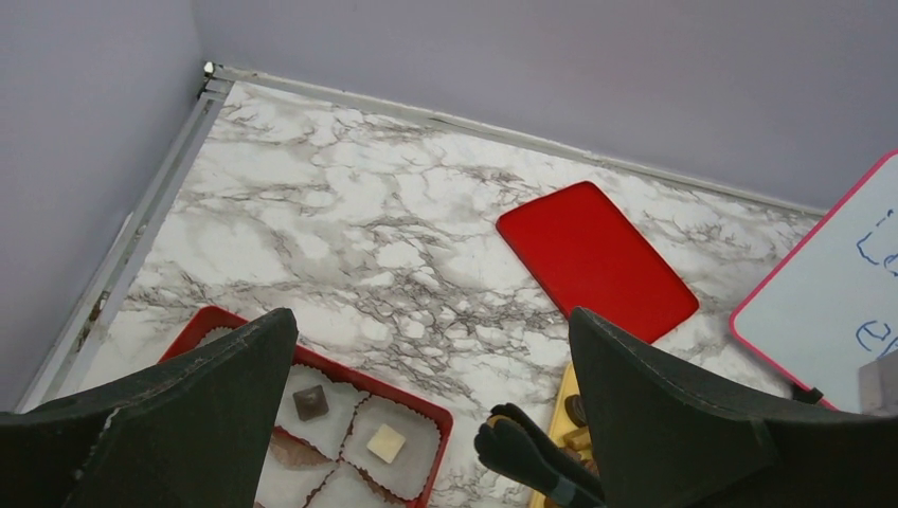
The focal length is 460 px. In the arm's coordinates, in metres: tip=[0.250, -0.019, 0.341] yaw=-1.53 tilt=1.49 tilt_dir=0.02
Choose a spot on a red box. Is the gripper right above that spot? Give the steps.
Red box: at (213, 318)
Where the gripper would land: (350, 485)
Gap right in the image ≈ -0.144 m
Gap up in the image ≈ 0.130 m
Image right, in the arm's axes = (cos(yaw), sin(yaw)) = (cos(-1.53), sin(-1.53)) = (0.041, -0.999)
Image up, in the arm's axes = (-sin(yaw), cos(yaw)) = (0.999, 0.041)
Move = gap right × image right + gap up × image up = -0.144 × (0.041, -0.999) + 0.130 × (0.999, 0.041) = (0.124, 0.149) m
Target = tip + move = (0.250, -0.019) + (0.124, 0.149) = (0.374, 0.130) m
Distance to move = √(0.124² + 0.149²) = 0.194 m
Lined up (within 0.02 m)? 0.194 ≥ 0.02, so no
